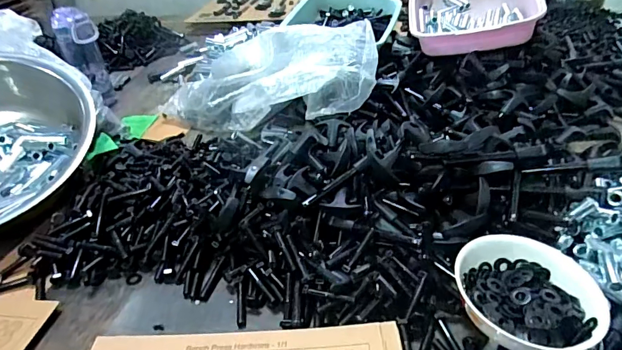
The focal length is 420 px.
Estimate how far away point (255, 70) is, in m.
0.761
